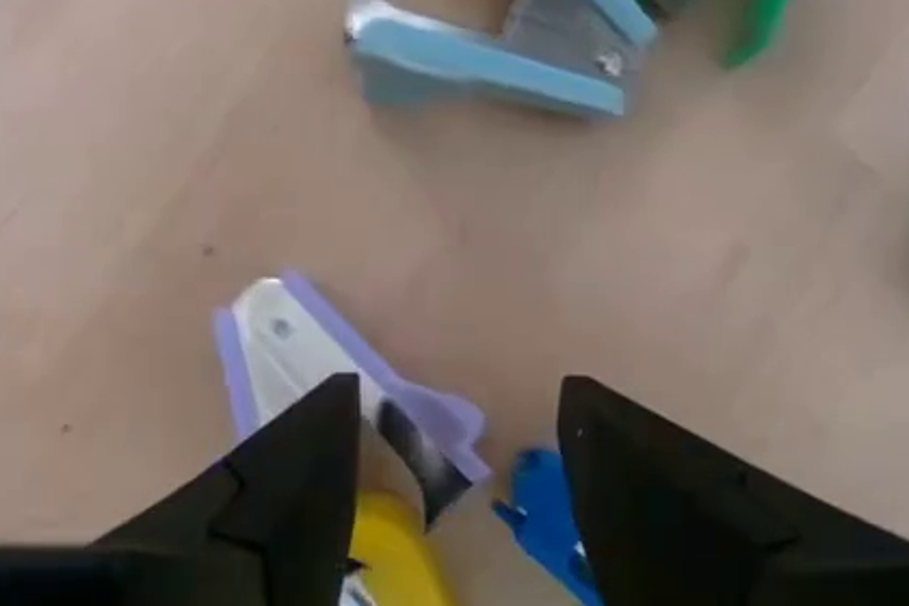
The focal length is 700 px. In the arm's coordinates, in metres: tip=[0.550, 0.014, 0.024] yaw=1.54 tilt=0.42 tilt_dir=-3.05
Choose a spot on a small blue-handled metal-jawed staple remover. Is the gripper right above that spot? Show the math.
Small blue-handled metal-jawed staple remover: pixel (561, 63)
Spot straight below the gripper: (464, 392)
Offset right in the image ≈ 0.018 m
Offset up in the image ≈ 0.061 m
Image right, in the arm's axes = (cos(yaw), sin(yaw)) = (cos(1.54), sin(1.54)) = (0.031, 1.000)
Image up, in the arm's axes = (-sin(yaw), cos(yaw)) = (-1.000, 0.031)
Move = offset right · image right + offset up · image up = 0.018 · (0.031, 1.000) + 0.061 · (-1.000, 0.031) = (-0.060, 0.020) m
Goal = tip + move = (0.550, 0.014) + (-0.060, 0.020) = (0.490, 0.034) m
Length of the move = √((-0.060)² + 0.020²) = 0.063 m
Lined up (within 0.02 m)? 0.063 ≥ 0.02, so no
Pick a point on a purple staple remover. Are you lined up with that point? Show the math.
Purple staple remover: pixel (286, 340)
Spot straight below the gripper: (464, 392)
Offset right in the image ≈ -0.032 m
Offset up in the image ≈ 0.010 m
Image right, in the arm's axes = (cos(yaw), sin(yaw)) = (cos(1.54), sin(1.54)) = (0.031, 1.000)
Image up, in the arm's axes = (-sin(yaw), cos(yaw)) = (-1.000, 0.031)
Move = offset right · image right + offset up · image up = -0.032 · (0.031, 1.000) + 0.010 · (-1.000, 0.031) = (-0.011, -0.032) m
Goal = tip + move = (0.550, 0.014) + (-0.011, -0.032) = (0.539, -0.018) m
Length of the move = √((-0.011)² + (-0.032)²) = 0.034 m
Lined up (within 0.02 m)? 0.034 ≥ 0.02, so no
